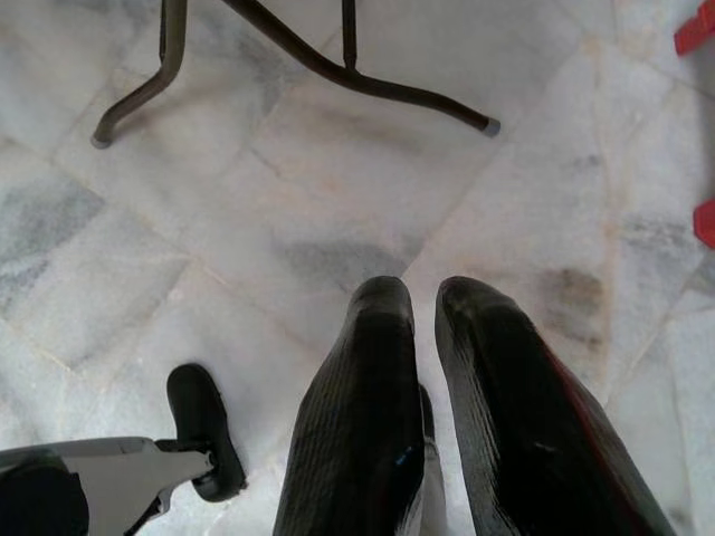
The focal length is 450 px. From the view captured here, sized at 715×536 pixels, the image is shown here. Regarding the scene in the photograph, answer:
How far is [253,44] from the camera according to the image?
2.453 ft

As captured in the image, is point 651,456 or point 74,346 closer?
point 651,456

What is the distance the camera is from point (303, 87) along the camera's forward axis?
72.6 centimetres

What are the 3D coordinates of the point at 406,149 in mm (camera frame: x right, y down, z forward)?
(75, -179, 695)

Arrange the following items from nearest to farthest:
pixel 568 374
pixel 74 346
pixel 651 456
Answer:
pixel 568 374 → pixel 651 456 → pixel 74 346

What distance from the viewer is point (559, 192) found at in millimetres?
668

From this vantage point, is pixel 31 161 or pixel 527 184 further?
pixel 31 161

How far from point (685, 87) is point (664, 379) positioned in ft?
1.446

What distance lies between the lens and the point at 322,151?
70.6 cm

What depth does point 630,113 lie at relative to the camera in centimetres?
68.0

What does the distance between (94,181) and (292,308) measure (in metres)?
0.403

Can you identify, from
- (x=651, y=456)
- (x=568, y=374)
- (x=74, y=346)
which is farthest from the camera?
(x=74, y=346)

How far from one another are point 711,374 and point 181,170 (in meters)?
0.840

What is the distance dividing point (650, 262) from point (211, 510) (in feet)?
2.381

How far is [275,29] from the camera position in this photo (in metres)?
0.478

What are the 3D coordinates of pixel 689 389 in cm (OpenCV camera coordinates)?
(46.0, 17.2, 61.8)

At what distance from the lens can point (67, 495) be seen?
0.337 meters

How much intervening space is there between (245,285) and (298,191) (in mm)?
166

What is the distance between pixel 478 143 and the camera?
68.8 centimetres

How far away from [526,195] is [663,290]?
0.765 feet

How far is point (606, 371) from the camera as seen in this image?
2.064 ft

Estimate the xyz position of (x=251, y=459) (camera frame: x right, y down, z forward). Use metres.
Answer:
(-0.152, 0.281, 0.644)

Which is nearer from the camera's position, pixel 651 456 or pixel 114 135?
pixel 651 456
